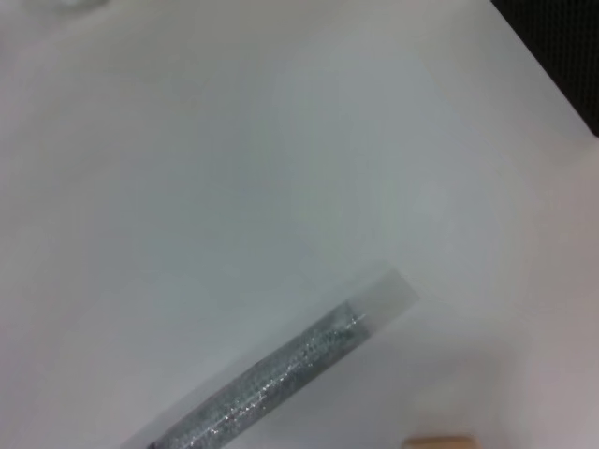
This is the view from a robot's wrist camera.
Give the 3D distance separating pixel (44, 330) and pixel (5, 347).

Close to 1.5 cm.

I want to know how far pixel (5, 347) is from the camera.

The depth is 20.2 cm.

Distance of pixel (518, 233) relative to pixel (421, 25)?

Around 8.9 cm.

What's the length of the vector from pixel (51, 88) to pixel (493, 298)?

My estimate is 18.4 cm.

